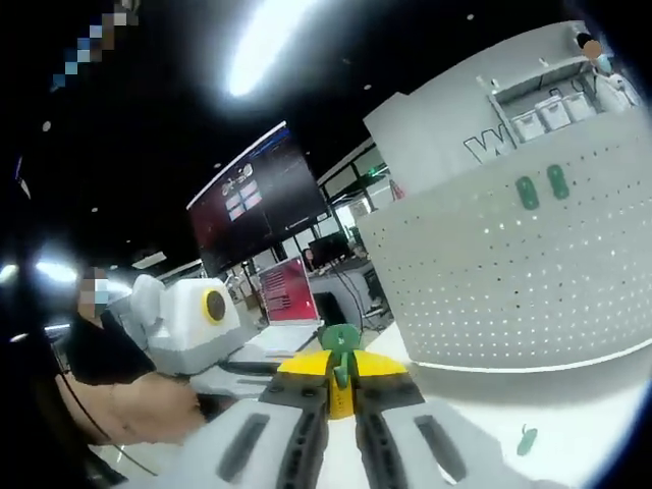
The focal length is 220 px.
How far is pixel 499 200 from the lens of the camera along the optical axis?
0.732ft

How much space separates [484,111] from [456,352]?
8.950ft

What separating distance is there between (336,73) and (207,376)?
8.512ft

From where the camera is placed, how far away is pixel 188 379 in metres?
0.098

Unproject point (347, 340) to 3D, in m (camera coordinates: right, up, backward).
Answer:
(0.006, -0.055, -0.123)

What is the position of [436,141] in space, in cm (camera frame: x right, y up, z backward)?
(123.4, 137.8, -226.5)

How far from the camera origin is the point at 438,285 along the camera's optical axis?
34.5cm

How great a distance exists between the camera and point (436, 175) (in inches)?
94.83

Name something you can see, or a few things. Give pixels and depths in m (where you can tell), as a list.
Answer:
- white table (591,418)
- green mounting plate (339,341): 0.123 m

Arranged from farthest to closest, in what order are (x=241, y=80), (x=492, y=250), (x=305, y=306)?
(x=241, y=80), (x=305, y=306), (x=492, y=250)

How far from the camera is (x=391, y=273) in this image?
41.6 centimetres

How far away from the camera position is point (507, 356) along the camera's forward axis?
0.866ft

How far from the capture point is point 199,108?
139.6cm

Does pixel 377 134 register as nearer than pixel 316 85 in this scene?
No

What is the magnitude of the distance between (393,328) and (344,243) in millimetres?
2549

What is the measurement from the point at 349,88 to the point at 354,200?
8.437 ft

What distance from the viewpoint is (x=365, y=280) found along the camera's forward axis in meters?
2.436

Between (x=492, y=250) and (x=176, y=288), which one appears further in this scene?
(x=492, y=250)
